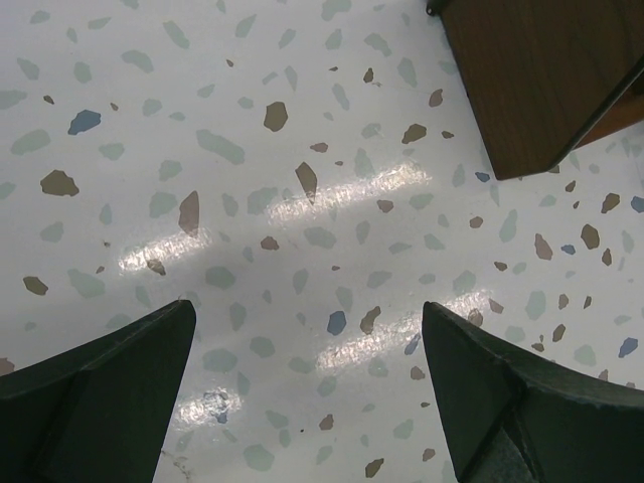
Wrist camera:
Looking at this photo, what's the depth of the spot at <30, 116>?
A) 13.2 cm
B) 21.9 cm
B) 21.9 cm
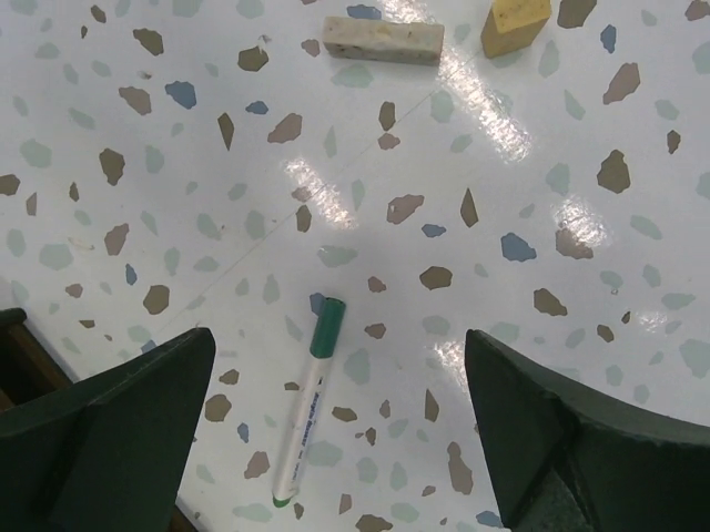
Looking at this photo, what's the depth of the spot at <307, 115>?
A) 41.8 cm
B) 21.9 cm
B) 21.9 cm
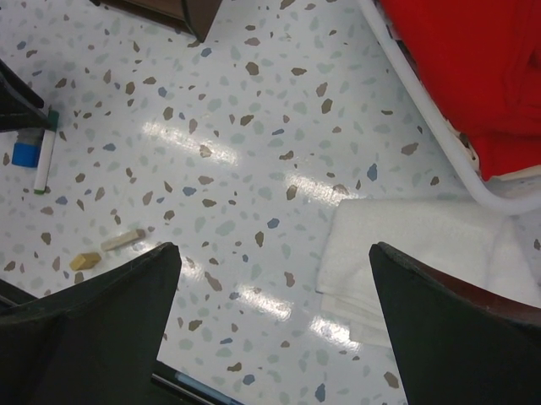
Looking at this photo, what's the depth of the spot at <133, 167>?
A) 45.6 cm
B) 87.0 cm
A) 45.6 cm
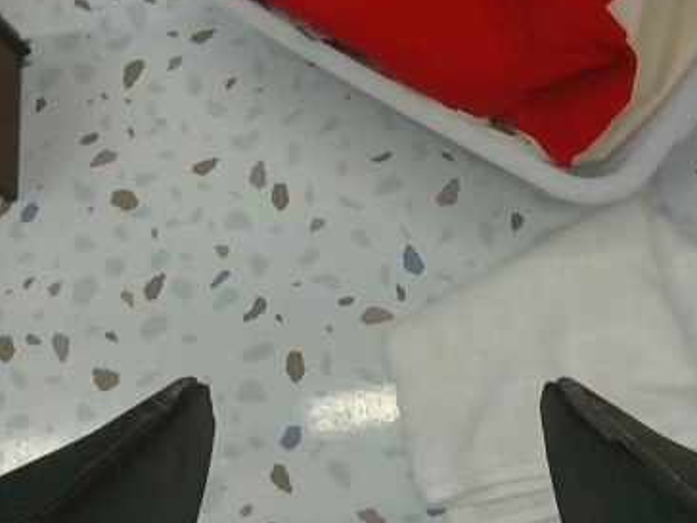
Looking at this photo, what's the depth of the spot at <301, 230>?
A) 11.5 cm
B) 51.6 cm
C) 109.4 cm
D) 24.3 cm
B) 51.6 cm
